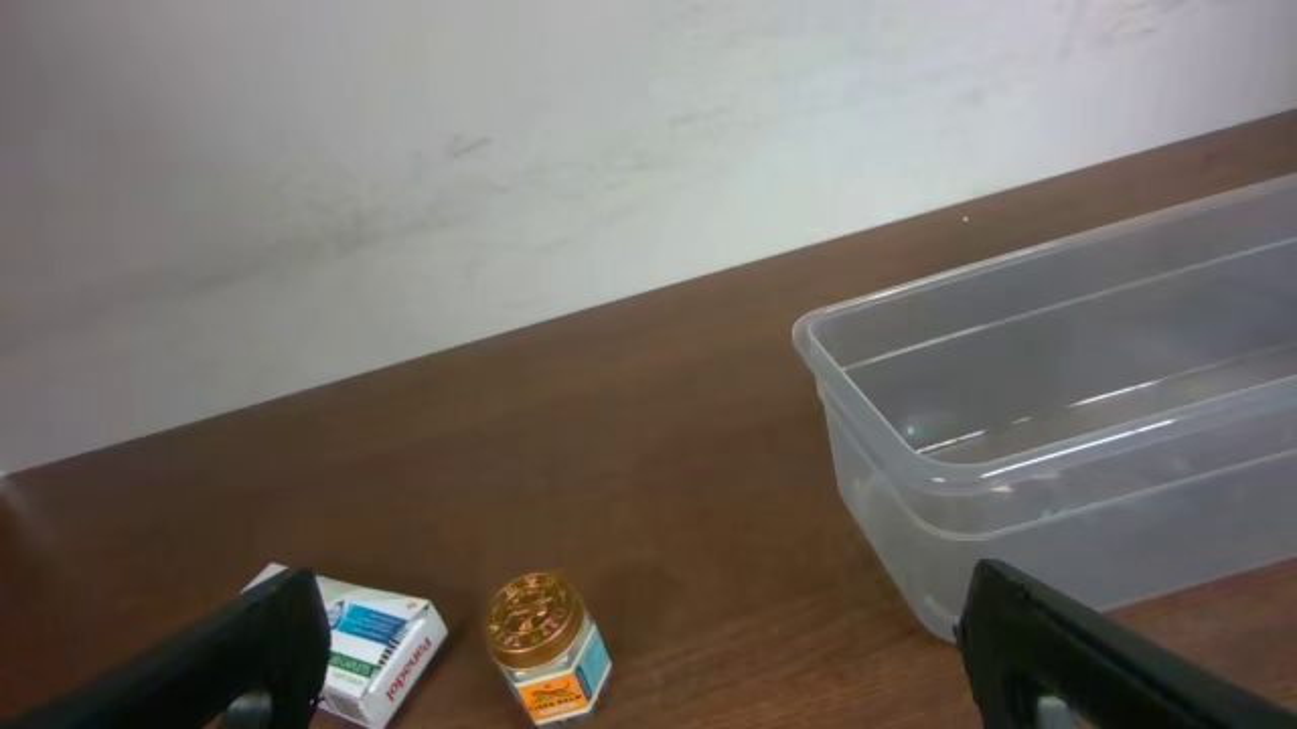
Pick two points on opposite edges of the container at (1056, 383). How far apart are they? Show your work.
Real span ≈ 15.9 cm
Edges: (1041, 245), (1141, 598)
Span in the image = √((1141 - 1041)² + (598 - 245)²) = 367 px
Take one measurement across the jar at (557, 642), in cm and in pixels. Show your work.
Real span ≈ 3.9 cm
Edges: (504, 669), (594, 624)
Span in the image = √((594 - 504)² + (669 - 624)²) = 101 px
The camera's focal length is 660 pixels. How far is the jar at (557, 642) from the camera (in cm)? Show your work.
Distance from the camera = focal length · real span / span in the image = 660 · 3.9 / 101 = 25.5 cm
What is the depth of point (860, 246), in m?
0.62
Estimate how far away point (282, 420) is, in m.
0.58
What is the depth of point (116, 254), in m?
0.54
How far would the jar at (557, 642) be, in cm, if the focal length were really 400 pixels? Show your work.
Distance from the camera = focal length · real span / span in the image = 400 · 3.9 / 101 = 15.4 cm
